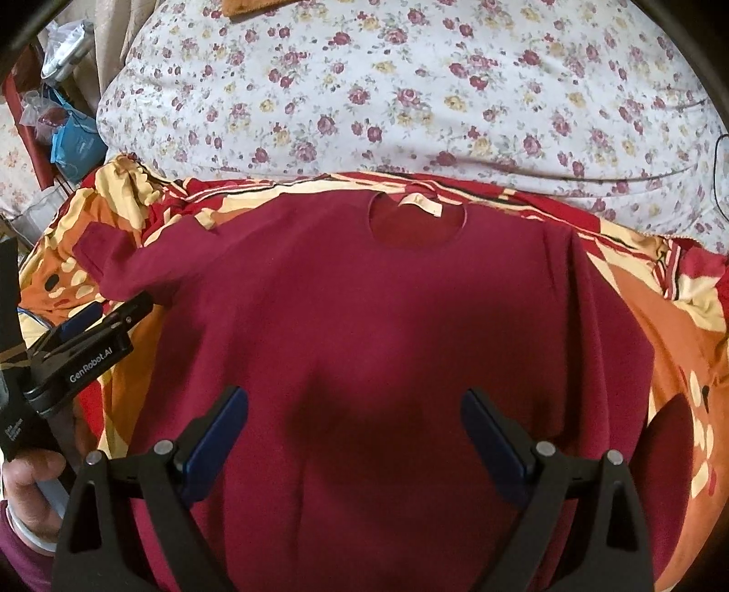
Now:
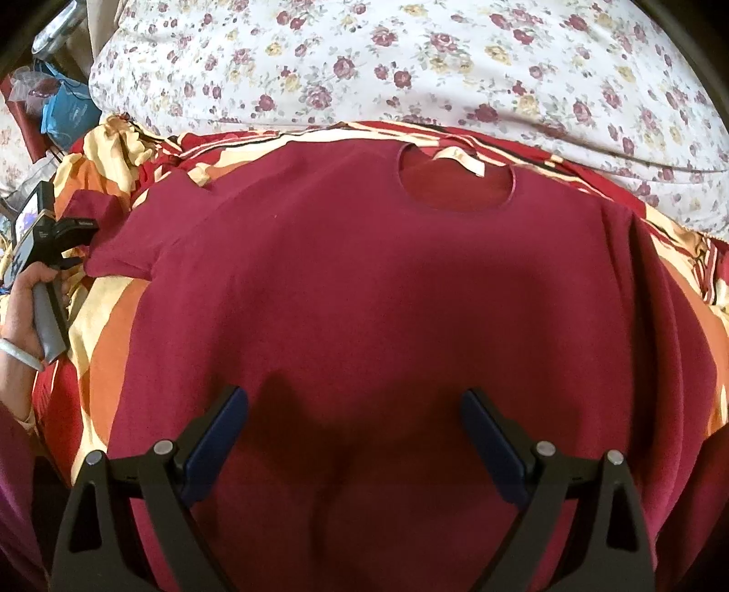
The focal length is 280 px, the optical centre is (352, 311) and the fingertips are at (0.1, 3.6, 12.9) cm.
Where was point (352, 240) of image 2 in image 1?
[330, 276]
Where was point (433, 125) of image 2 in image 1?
[401, 173]
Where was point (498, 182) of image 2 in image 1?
[452, 220]
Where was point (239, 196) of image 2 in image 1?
[242, 241]
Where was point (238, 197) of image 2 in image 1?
[241, 242]
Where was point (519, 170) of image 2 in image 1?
[472, 207]
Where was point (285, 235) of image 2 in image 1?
[280, 272]
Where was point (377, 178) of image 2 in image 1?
[352, 225]
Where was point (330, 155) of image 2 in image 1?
[315, 205]
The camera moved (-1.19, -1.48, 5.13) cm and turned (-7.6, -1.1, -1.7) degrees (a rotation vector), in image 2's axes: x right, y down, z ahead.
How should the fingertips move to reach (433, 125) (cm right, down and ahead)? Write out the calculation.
Match in image 1: (401, 173)
Lens distortion: too large to triangulate
Estimated depth ≈ 23.8 cm
Right of the camera ≈ 8.5 cm
Down from the camera ≈ -19.5 cm
From the fingertips = (right, down, depth) − fingertips = (8.5, -19.5, 23.8) − (0.1, 3.6, 12.9) = (8.4, -23.1, 10.9) cm
Between the fingers? no
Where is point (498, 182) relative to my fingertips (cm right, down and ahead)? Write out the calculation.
Match in image 1: (452, 220)
Lens distortion: too large to triangulate
Estimated depth ≈ 18.9 cm
Right of the camera ≈ 11.9 cm
Down from the camera ≈ -10.5 cm
From the fingertips = (right, down, depth) − fingertips = (11.9, -10.5, 18.9) − (0.1, 3.6, 12.9) = (11.8, -14.1, 6.0) cm
Between the fingers? no
